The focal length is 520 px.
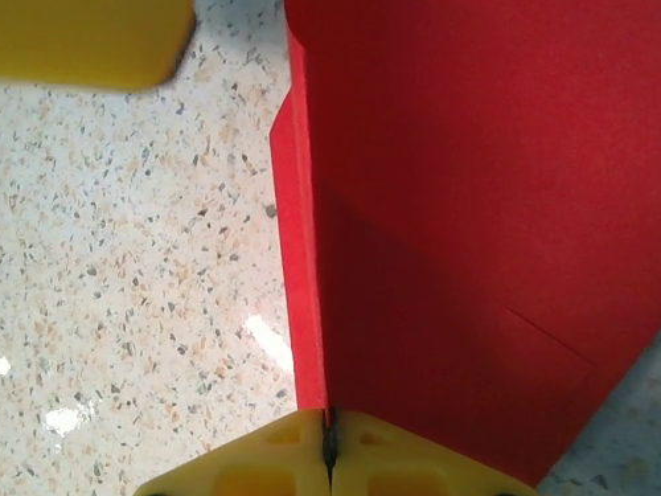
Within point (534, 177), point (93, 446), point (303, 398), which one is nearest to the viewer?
point (534, 177)

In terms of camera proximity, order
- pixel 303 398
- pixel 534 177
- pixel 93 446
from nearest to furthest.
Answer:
1. pixel 534 177
2. pixel 303 398
3. pixel 93 446

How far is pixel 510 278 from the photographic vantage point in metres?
0.098

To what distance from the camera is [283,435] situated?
7.9cm

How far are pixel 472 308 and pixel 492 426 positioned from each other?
0.073ft

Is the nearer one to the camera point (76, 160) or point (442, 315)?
point (442, 315)

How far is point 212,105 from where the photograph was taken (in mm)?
144

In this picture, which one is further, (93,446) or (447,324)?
(93,446)

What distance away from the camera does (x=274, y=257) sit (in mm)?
129

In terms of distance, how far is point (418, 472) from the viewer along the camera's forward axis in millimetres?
70

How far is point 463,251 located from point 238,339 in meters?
0.063

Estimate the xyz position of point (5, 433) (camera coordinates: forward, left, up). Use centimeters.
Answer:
(17.9, 11.5, -6.5)

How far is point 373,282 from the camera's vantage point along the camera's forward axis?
110 millimetres

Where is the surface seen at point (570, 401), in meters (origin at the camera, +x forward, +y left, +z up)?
(0.092, -0.043, -0.027)

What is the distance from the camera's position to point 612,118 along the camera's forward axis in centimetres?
9.0

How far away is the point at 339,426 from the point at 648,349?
0.182 feet

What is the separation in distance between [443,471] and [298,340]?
60mm

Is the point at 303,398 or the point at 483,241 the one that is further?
the point at 303,398

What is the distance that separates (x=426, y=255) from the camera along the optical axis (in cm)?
10.5

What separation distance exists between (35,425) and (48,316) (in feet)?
0.120

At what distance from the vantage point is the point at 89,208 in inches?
6.56

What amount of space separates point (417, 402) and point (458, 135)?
54 mm

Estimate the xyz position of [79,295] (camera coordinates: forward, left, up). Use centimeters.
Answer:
(16.5, 8.1, -1.5)
